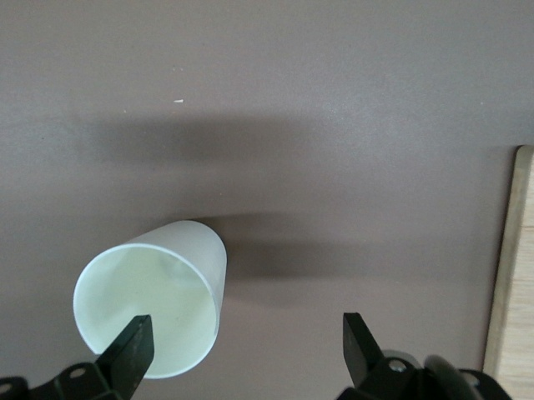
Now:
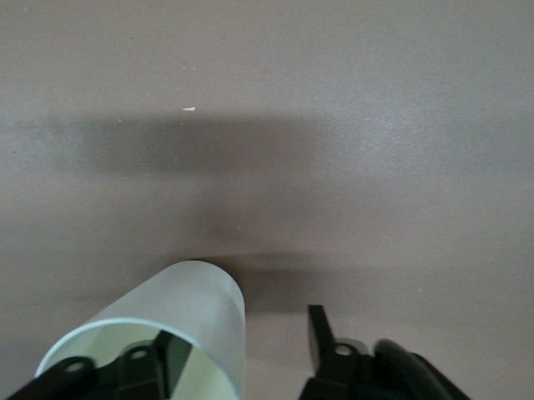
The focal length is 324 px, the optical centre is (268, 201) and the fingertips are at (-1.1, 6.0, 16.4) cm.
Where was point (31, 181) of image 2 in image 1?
[56, 161]
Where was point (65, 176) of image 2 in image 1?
[83, 156]
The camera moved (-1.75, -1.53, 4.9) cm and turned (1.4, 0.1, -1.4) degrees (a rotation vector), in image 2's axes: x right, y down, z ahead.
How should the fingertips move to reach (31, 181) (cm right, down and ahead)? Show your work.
Match in image 1: (56, 161)
Lens distortion: small
Without the rotation = (56, 161) rotated by (-1.4, -0.1, 1.4) degrees = (57, 164)
Disparity in x = 57 − 31 = 26 px
Pixels from centre = 57 − 268 = -211 px
Depth = (focal length × move right − pixels from centre × move ahead) / disparity = (324 × (-1.75) − (-211) × 4.9) / 26 = (-567 − (-1033.9)) / 26 = 466.9 / 26 = 18.0 cm
Right of the camera ≈ -13.3 cm
Down from the camera ≈ -1.1 cm
Offset = (right, down, depth) − fingertips = (-13.3, -1.1, 18.0) − (-1.1, 6.0, 16.4) = (-12.2, -7.1, 1.6) cm
Between the fingers? no
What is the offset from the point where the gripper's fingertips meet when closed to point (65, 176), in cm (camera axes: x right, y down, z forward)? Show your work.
Match in image 1: (83, 156)
Lens distortion: small
Without the rotation = (83, 156) rotated by (-1.4, -0.1, 1.4) degrees = (84, 160)
Disparity in x = 84 − 65 = 19 px
Pixels from centre = 84 − 268 = -184 px
Depth = (focal length × move right − pixels from centre × move ahead) / disparity = (324 × (-1.75) − (-184) × 4.9) / 19 = (-567 − (-901.6)) / 19 = 334.6 / 19 = 17.6 cm
Right of the camera ≈ -11.2 cm
Down from the camera ≈ -1.4 cm
Offset = (right, down, depth) − fingertips = (-11.2, -1.4, 17.6) − (-1.1, 6.0, 16.4) = (-10.1, -7.4, 1.2) cm
Between the fingers? no
